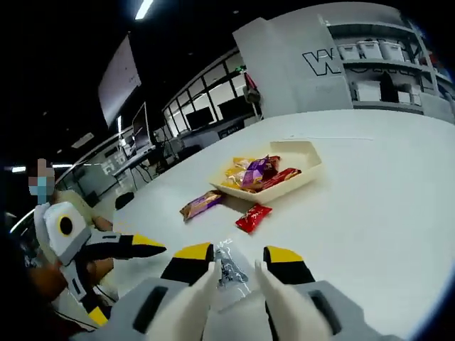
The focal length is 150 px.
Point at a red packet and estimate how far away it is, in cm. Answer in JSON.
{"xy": [253, 217], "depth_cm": 18.6}
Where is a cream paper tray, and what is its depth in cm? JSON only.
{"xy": [299, 154], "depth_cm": 31.1}
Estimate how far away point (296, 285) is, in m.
0.057
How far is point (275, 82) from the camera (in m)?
2.158
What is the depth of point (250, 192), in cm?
21.0
